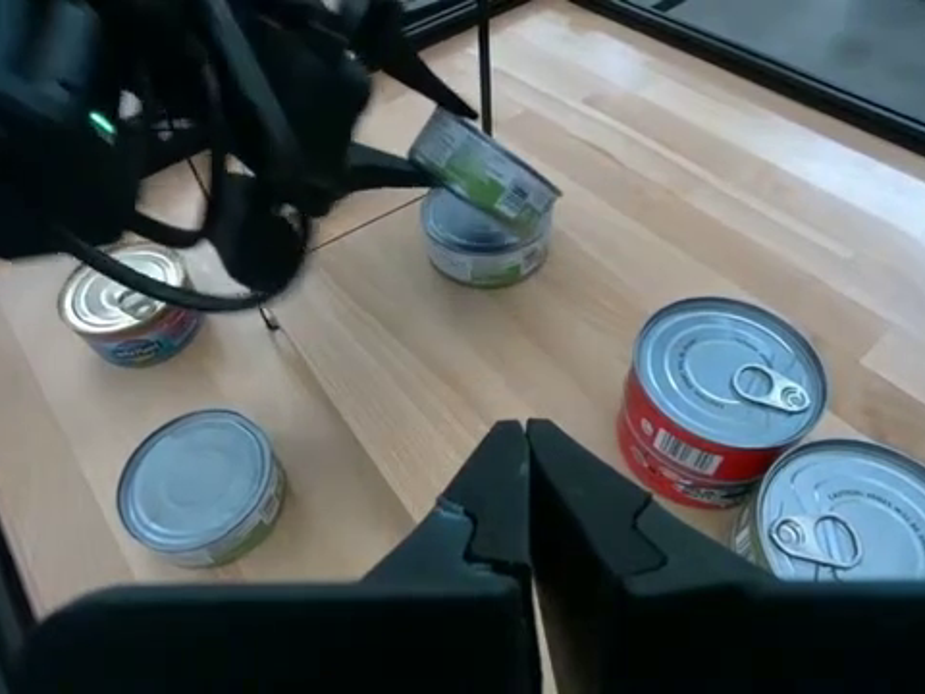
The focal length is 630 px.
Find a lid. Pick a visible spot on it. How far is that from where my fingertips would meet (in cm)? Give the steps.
Where the fingertips would meet: pixel (529, 453), depth ≈ 10.9 cm
Lid: pixel (729, 365), depth ≈ 29.0 cm
Forward = object depth − fingertip depth = 29.0 − 10.9 = 18.1 cm
Right of the fingertips ≈ 11.0 cm
Down from the fingertips ≈ -1.0 cm
Total distance = √(forward² + right² + down²) = √(18.1² + 11.0² + (-1.0)²) = 21.2 cm
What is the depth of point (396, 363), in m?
0.433
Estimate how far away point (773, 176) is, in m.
0.531
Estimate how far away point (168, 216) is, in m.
0.546
